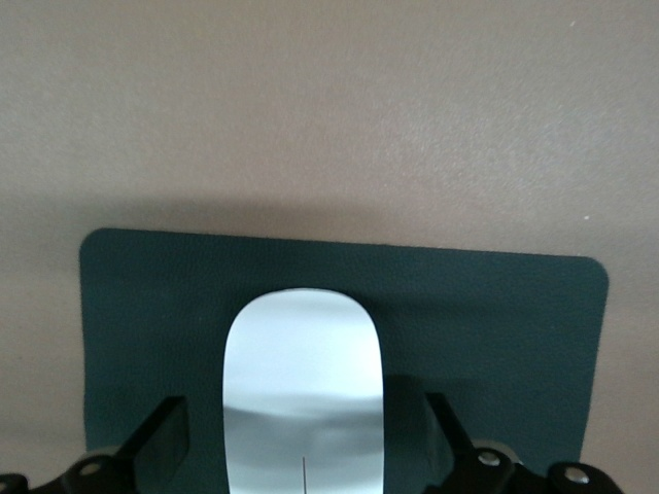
**Question:** In this image, is the white oval mouse less than 2 inches from the tips of the fingers? (yes/no)
**Answer:** yes

